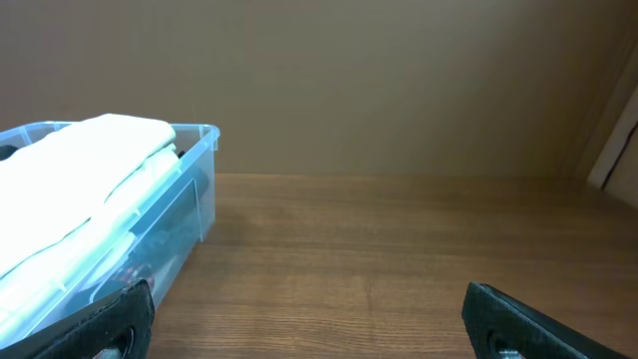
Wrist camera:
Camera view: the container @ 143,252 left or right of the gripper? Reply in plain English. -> Horizontally, the container is offset from the gripper to the left.
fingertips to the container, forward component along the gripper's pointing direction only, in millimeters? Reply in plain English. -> To be level with the container, the gripper must still advance 161 mm.
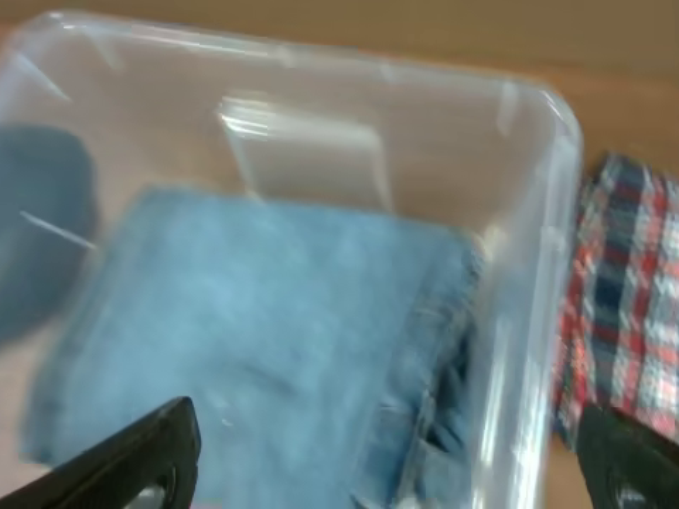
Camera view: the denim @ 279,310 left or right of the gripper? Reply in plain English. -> Horizontally, the denim @ 279,310 is offset from the gripper to the left.
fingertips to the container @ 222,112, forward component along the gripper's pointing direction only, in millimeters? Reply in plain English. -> To be level with the container, the gripper must still advance 192 mm.
